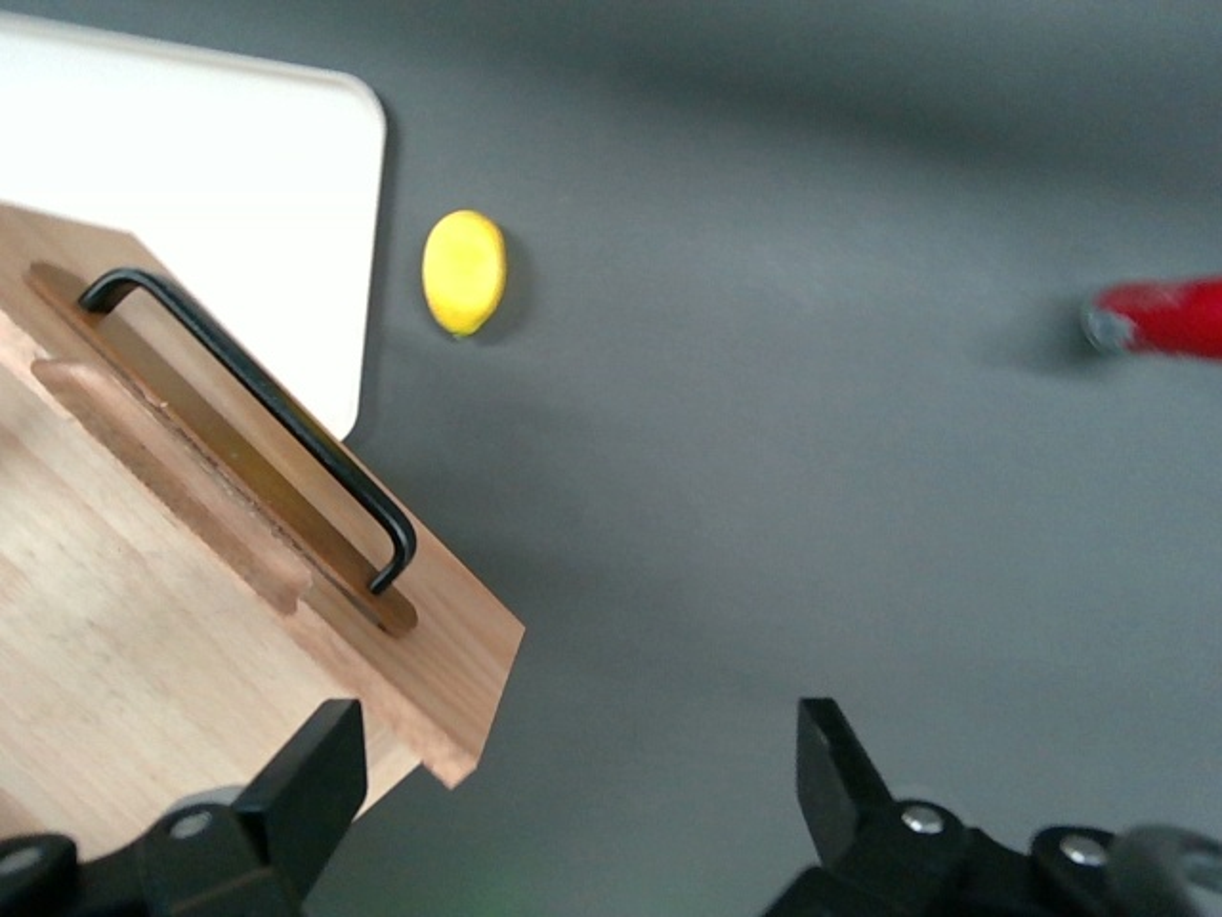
Based on this photo, what's the distance between the handle near <226, 354> and the yellow lemon near <464, 249>? A rough figure will do. Write numbers in words.
three hundred twenty-six millimetres

Can u tell how long the yellow lemon is
A rough figure will do. Write numbers in words.
eighty-five millimetres

Is the yellow lemon's width bigger than 73 millimetres? Reply YES or NO.
NO

Depth estimate for the yellow lemon, please. A rough figure will do. Write numbers in words.
five hundred six millimetres

